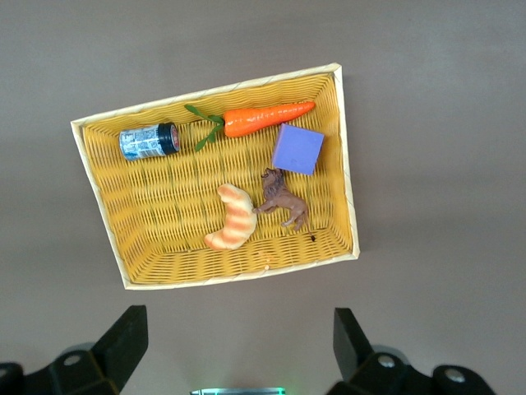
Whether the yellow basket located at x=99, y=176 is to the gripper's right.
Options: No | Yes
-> No
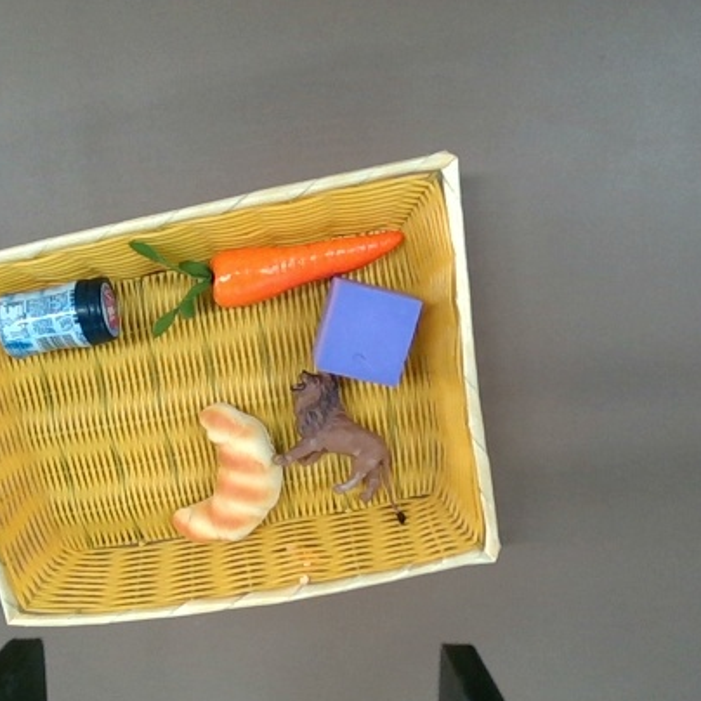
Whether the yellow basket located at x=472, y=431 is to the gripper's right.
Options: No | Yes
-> Yes
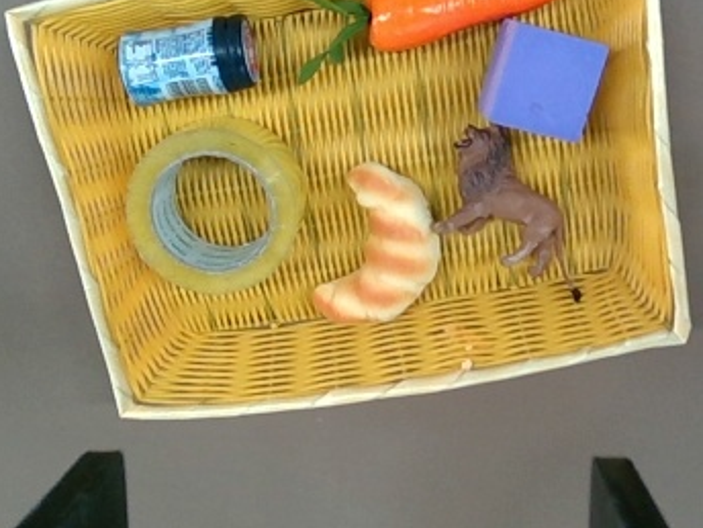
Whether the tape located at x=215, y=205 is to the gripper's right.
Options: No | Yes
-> No
